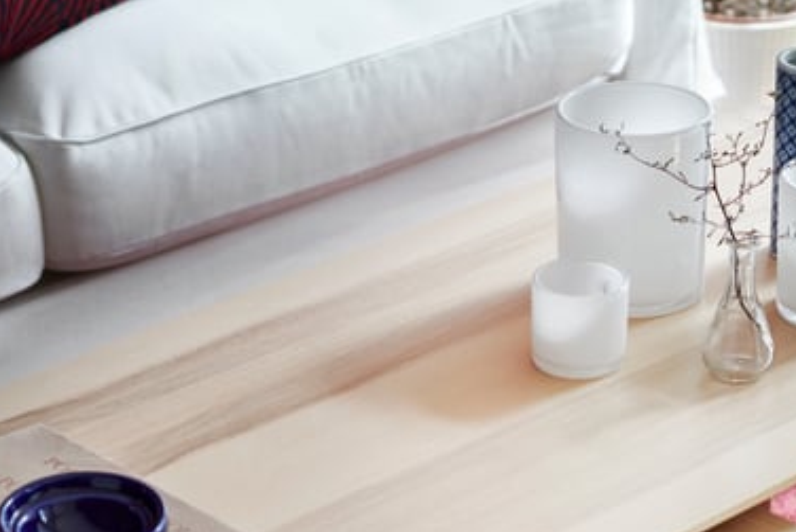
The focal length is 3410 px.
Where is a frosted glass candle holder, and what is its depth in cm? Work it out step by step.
Position in the image: (634, 189)
Opposite edges: (614, 81), (657, 314)
Size in the image = √((657 - 614)² + (314 - 81)²) = 237 px
Real size ≈ 18.8 cm
Distance from the camera = focal length × real size / size in the image = 3410 × 18.8 / 237 = 270.5 cm
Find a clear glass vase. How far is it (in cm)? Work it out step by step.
Position in the image: (739, 323)
Opposite edges: (735, 382), (744, 240)
Size in the image = √((744 - 735)² + (382 - 240)²) = 142 px
Real size ≈ 11.0 cm
Distance from the camera = focal length × real size / size in the image = 3410 × 11.0 / 142 = 264.2 cm
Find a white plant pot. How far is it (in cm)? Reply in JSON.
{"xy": [761, 51], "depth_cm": 424.8}
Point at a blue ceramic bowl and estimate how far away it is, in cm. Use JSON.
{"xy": [81, 526], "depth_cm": 239.9}
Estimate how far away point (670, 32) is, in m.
3.658
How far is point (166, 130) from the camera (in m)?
3.117
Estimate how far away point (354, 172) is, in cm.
331.6
